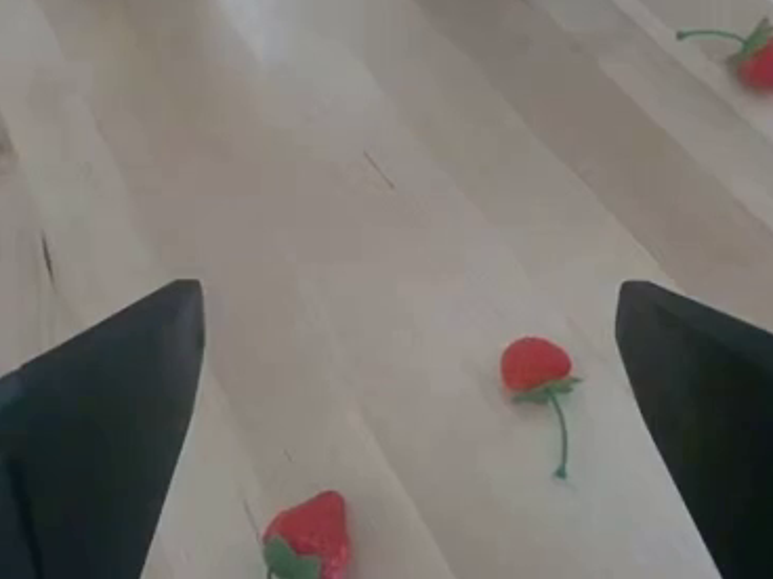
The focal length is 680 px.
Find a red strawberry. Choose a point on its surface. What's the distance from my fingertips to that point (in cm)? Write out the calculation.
Where the fingertips would meet: pixel (429, 315), depth: about 10.9 cm
Red strawberry: pixel (305, 542), depth: about 23.5 cm
Forward = object depth - fingertip depth = 23.5 - 10.9 = 12.6 cm
Right of the fingertips: about -3.1 cm
Down from the fingertips: about 10.1 cm
Distance = sqrt(forward^2 + right^2 + down^2) = sqrt(12.6^2 + (-3.1)^2 + 10.1^2) = 16.4 cm
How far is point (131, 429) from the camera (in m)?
0.077
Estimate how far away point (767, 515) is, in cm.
7.5
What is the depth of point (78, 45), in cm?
41.7
